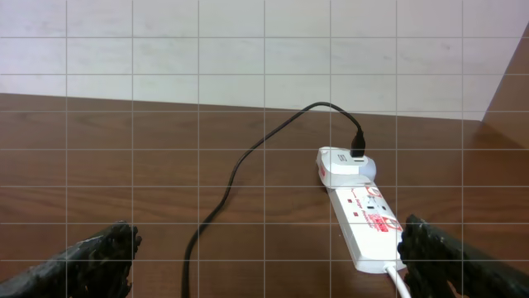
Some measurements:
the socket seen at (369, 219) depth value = 29.8 centimeters
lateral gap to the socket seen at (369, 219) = right 11.8 centimeters
